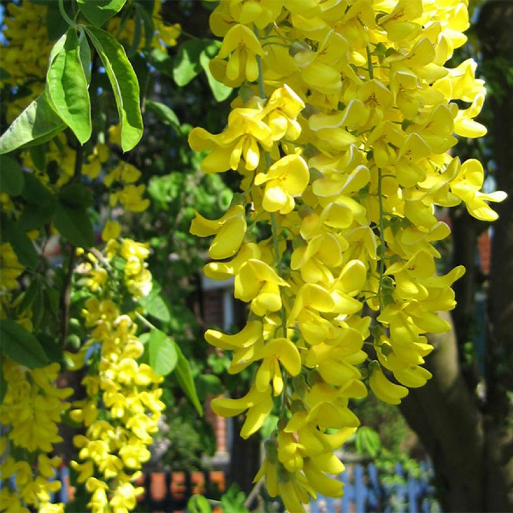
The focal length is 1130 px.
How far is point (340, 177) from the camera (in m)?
0.430
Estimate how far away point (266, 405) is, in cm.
43.7
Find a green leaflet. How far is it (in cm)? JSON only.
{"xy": [120, 85], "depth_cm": 45.5}
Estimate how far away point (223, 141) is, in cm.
43.5
